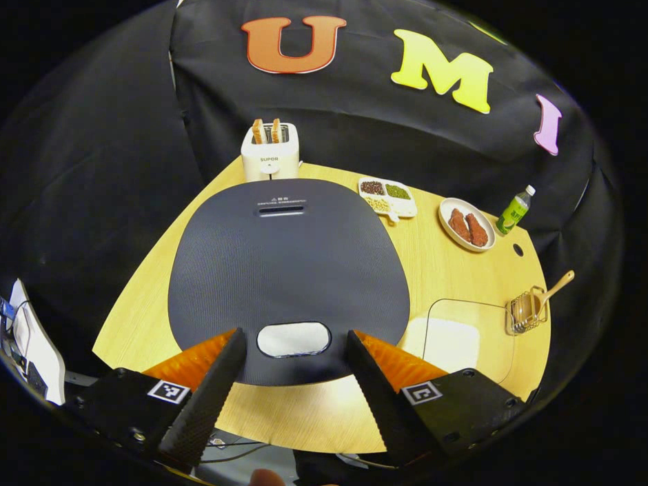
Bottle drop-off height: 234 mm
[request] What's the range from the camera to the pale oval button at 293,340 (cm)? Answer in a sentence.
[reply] That's 14.2 centimetres.
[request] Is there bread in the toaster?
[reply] Yes, slices of bread are sticking out of the toaster.
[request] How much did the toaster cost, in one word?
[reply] Unknown
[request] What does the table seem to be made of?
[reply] It seems to be made of light-coloured wood.
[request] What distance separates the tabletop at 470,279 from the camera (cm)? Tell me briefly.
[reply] 38.2 centimetres, roughly.
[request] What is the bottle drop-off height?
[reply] 234 mm
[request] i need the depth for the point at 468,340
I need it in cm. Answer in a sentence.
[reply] It's roughly 29.0 centimetres from the lens.
